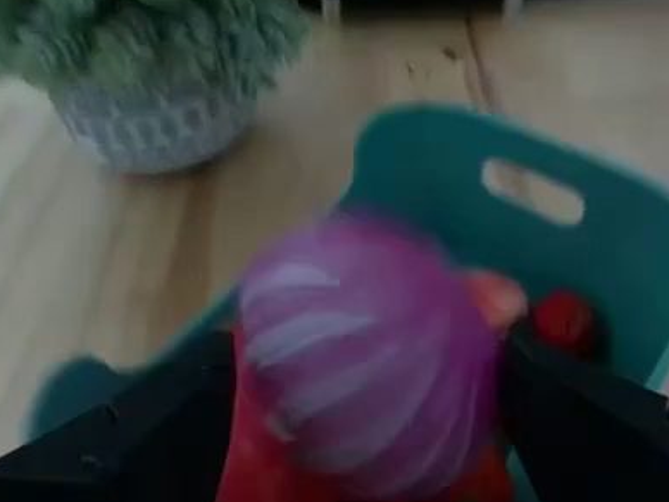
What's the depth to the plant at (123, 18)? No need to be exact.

I'd estimate 18 cm.

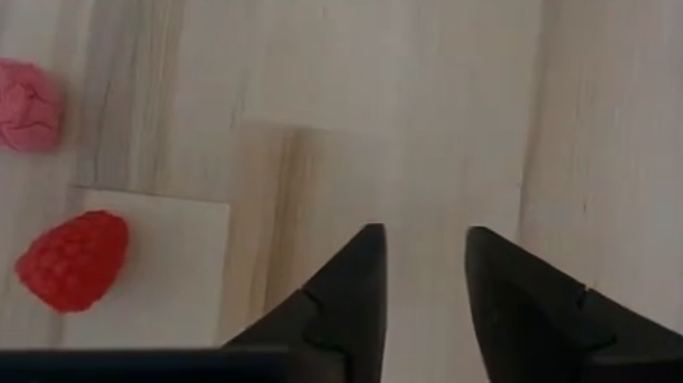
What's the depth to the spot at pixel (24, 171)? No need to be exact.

I'd estimate 15 cm.

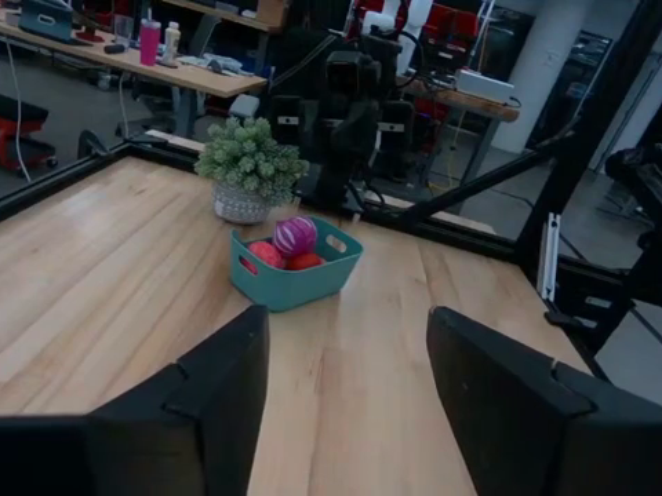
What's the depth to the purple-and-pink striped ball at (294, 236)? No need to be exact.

I'd estimate 52 cm.

